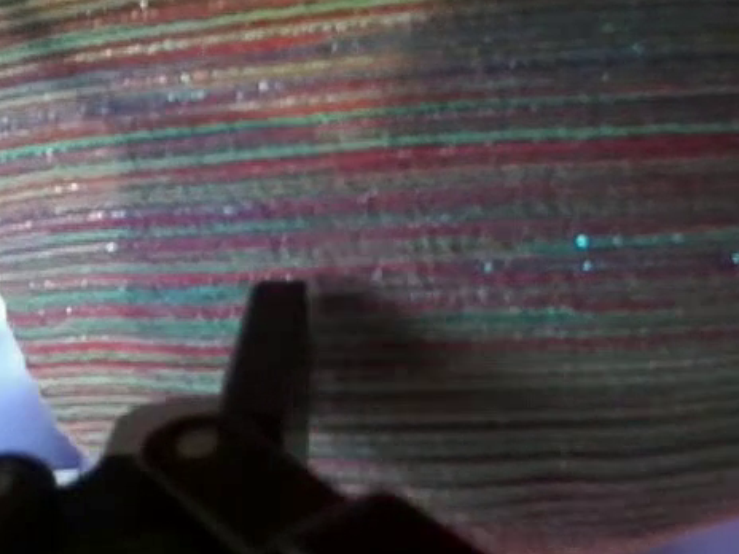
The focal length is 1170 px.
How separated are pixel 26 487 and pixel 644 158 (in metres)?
0.080

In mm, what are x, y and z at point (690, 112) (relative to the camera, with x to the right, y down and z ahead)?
(40, -20, 142)

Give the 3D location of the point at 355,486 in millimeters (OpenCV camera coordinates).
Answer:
(-2, 28, 159)

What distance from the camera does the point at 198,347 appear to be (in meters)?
0.162

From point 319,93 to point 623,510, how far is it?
70 mm

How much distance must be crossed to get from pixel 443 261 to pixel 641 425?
3.4cm

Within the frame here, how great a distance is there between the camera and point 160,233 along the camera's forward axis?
15.8 centimetres

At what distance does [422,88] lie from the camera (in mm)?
141

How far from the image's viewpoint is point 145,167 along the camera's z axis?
0.512 feet

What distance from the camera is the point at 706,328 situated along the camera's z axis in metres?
0.151

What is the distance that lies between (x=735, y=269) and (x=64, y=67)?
3.63 inches

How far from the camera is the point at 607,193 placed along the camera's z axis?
0.470 feet

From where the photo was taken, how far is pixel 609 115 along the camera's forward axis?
0.461 feet

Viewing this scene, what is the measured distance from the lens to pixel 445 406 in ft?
0.503

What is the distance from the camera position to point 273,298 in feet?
0.486

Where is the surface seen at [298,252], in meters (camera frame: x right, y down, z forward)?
(-0.009, -0.003, 0.152)
